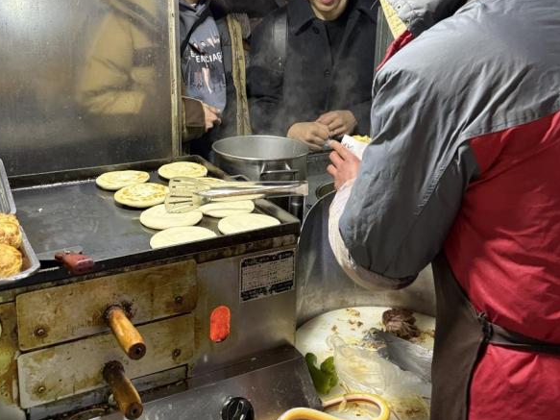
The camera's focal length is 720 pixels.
In this photo, does the stainless steel pot seen at 262,158 lie less than 0.9m from the point the shot was taken from?
no
Is the man wearing black cap seen at 208,23 out past 3.8m from the camera?
no
Estimate how far from the lens the metal tongs is. Round it.
1.5m
How far does the metal tongs seen at 228,190 sit from the stainless steel pot seen at 262,158? Round it.
0.3m
Of the two, the point at 348,55 and the yellow hose seen at 333,417, which one is farther back?
the point at 348,55
If I drew a straight line from the point at 389,179 to the yellow hose seen at 333,417, how long would it be? Round it.
0.5m
Please compare the flat griddle and the point at 99,46 and say which is nearer to the camera.
the flat griddle
